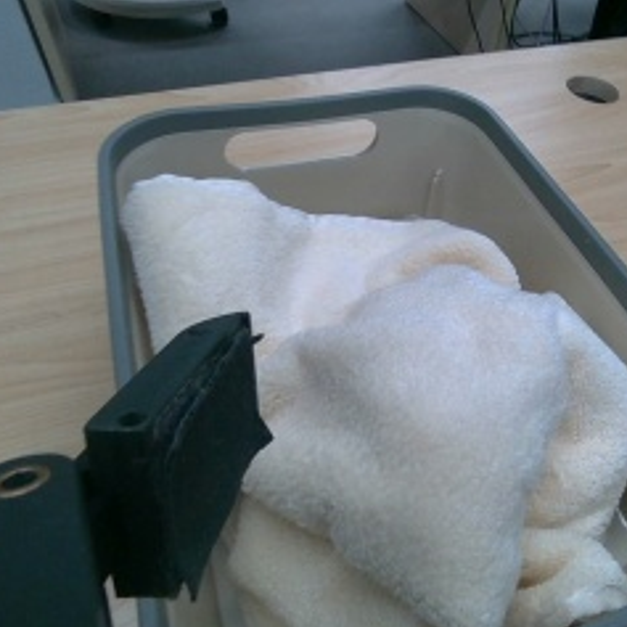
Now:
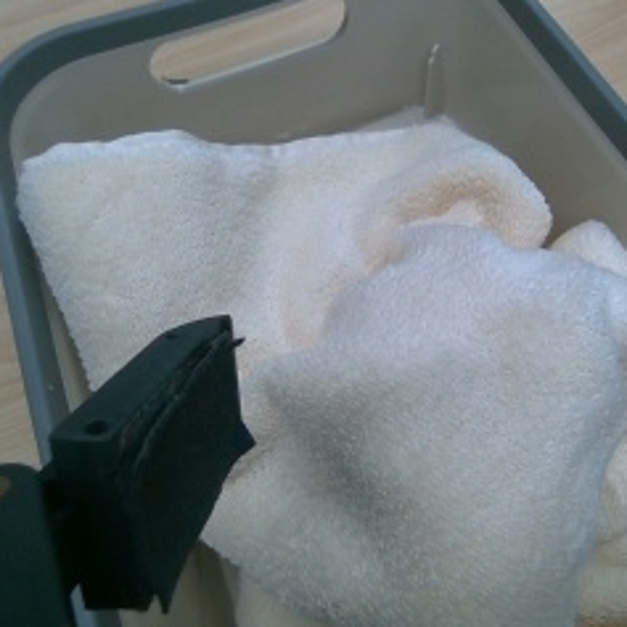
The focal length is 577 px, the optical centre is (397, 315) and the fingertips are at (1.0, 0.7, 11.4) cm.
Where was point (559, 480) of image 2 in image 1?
[515, 416]
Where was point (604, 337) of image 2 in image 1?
[552, 333]
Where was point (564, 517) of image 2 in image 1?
[517, 443]
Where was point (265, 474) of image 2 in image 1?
[285, 420]
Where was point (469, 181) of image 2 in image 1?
[459, 252]
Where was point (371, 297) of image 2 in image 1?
[385, 297]
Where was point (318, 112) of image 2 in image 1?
[345, 206]
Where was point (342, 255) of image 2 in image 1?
[355, 294]
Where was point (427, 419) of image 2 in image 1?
[422, 365]
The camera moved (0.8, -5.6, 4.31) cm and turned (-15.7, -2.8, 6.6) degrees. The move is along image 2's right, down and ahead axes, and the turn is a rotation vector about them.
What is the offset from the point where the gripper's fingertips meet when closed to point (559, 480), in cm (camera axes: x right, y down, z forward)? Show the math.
Match in image 1: (515, 416)
Lens distortion: small
Without the rotation = (515, 416) rotated by (15.7, 2.8, -6.6) degrees = (546, 241)
Parallax in y = 241 - 480 = -239 px
Pixels from centre = 241 - 315 = -74 px
Depth = (focal length * move down - pixels from centre * move ahead) / parallax = (577 * (-5.6) - (-74) * 4.31) / (-239) = (-3231.2 - (-318.94)) / (-239) = -2912.26 / (-239) = 12.2 cm
Right of the camera = (x - centre x) * depth / focal length = (559 - 397) * 12.2 / 577 = 3.4 cm
Down from the camera = (y - centre y) * depth / focal length = (480 - 315) * 12.2 / 577 = 3.5 cm
Offset = (right, down, depth) - fingertips = (3.4, 3.5, 12.2) - (1.0, 0.7, 11.4) = (2.4, 2.8, 0.8) cm
Between the fingers? no
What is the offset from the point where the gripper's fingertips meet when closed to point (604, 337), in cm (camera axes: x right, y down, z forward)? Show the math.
Match in image 1: (552, 333)
Lens distortion: small
Without the rotation = (552, 333) rotated by (15.7, 2.8, -6.6) degrees = (580, 151)
Parallax in y = 151 - 337 = -186 px
Pixels from centre = 151 - 315 = -164 px
Depth = (focal length * move down - pixels from centre * move ahead) / parallax = (577 * (-5.6) - (-164) * 4.31) / (-186) = (-3231.2 - (-706.84)) / (-186) = -2524.36 / (-186) = 13.6 cm
Right of the camera = (x - centre x) * depth / focal length = (604 - 397) * 13.6 / 577 = 4.9 cm
Down from the camera = (y - centre y) * depth / focal length = (337 - 315) * 13.6 / 577 = 0.5 cm
Offset = (right, down, depth) - fingertips = (4.9, 0.5, 13.6) - (1.0, 0.7, 11.4) = (3.9, -0.2, 2.2) cm
Between the fingers? no
